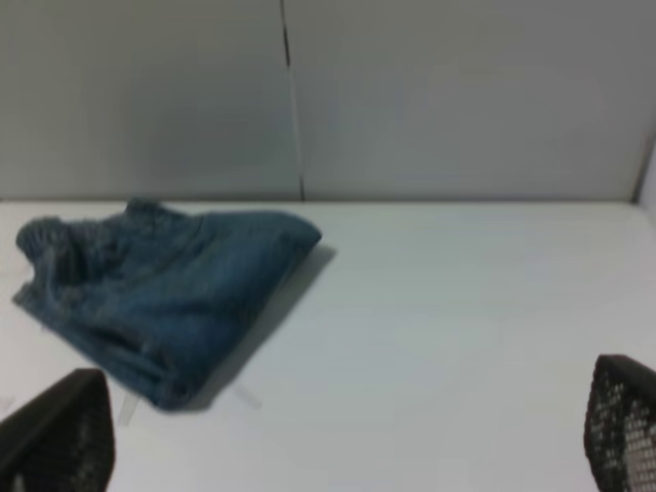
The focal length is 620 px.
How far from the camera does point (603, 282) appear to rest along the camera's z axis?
0.636 meters

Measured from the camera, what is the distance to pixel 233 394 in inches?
20.82

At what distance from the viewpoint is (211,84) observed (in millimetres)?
726

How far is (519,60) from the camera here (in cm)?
67.4

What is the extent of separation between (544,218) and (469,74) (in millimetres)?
187

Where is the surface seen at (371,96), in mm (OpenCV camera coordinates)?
(48, -172, 717)

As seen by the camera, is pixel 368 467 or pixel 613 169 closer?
pixel 368 467

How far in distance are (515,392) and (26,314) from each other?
0.474 meters

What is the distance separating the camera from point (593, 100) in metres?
0.690

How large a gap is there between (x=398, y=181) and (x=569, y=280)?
239 millimetres

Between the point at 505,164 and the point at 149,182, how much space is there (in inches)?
17.57

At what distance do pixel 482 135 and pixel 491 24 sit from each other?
0.416ft

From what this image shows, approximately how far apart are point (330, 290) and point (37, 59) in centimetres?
42.7

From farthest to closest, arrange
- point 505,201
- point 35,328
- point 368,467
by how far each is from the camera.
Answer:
point 505,201 > point 35,328 > point 368,467

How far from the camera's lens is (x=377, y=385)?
0.532m

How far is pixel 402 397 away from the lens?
523mm

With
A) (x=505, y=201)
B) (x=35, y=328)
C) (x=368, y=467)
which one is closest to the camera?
(x=368, y=467)

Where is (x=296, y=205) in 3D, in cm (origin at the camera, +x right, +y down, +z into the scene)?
(-4.1, -5.2, 77.8)

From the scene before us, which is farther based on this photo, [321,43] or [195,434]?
[321,43]

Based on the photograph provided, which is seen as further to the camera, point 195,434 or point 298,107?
point 298,107

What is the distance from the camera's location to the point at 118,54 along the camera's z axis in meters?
0.708

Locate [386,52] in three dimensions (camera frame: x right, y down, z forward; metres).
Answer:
(0.062, -0.212, 0.685)

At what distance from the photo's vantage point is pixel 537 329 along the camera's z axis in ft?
1.917
